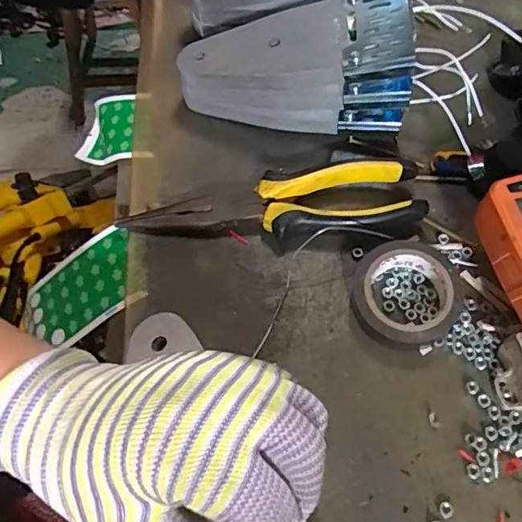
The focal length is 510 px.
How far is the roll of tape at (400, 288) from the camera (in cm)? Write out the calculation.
Edges: (350, 296), (463, 296)
Real span parallel to the image plane: about 6.7 cm
Span in pixels = 463 - 350 = 113 px
Depth = focal length * real span / span in pixels = 510 * 6.7 / 113 = 30.2 cm
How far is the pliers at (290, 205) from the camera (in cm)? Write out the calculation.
Edges: (118, 220), (412, 179)
Real span parallel to the image plane: about 19.1 cm
Span in pixels = sqrt((412 - 118)^2 + (220 - 179)^2) = 297 px
Depth = focal length * real span / span in pixels = 510 * 19.1 / 297 = 32.8 cm
